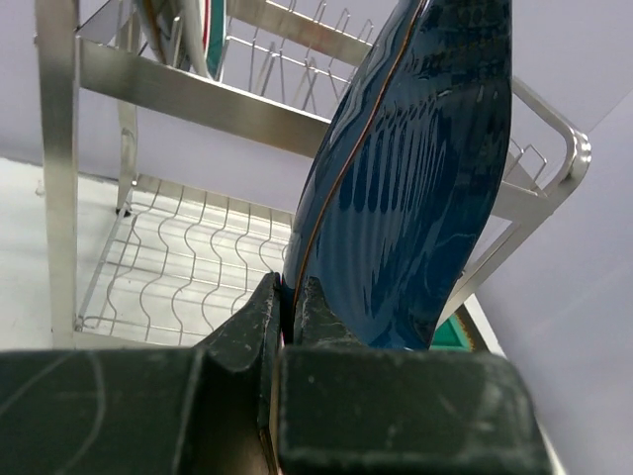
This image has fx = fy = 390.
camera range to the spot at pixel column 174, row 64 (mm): 253
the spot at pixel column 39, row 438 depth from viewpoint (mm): 30
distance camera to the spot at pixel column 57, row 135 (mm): 253
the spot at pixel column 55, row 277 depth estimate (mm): 341
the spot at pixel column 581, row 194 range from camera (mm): 713
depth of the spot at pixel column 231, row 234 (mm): 683
